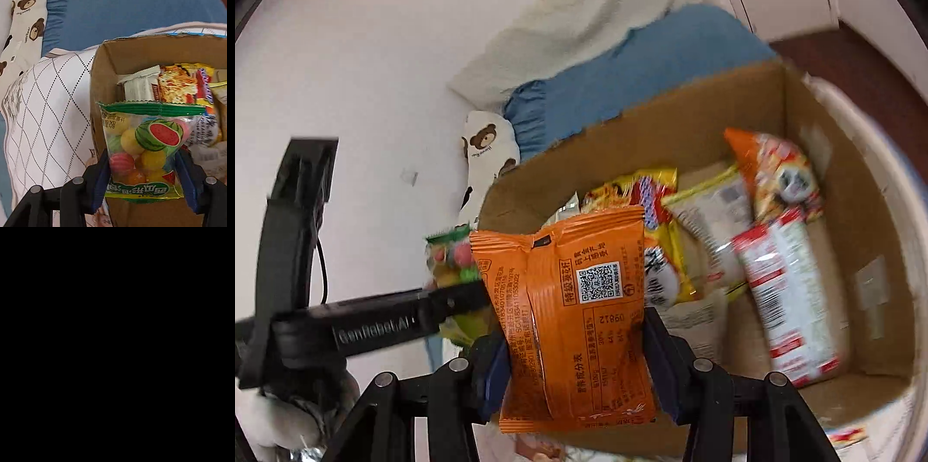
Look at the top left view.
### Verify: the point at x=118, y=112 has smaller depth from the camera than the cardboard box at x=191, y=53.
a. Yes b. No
a. Yes

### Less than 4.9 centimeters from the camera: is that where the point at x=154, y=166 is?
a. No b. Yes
a. No

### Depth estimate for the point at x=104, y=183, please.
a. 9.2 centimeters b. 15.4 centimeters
a. 9.2 centimeters

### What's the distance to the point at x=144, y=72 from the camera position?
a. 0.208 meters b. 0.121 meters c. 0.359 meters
a. 0.208 meters

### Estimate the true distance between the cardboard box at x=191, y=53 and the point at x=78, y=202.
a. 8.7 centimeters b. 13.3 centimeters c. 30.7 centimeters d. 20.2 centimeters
d. 20.2 centimeters

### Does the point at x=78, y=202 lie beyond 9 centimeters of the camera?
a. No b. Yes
a. No

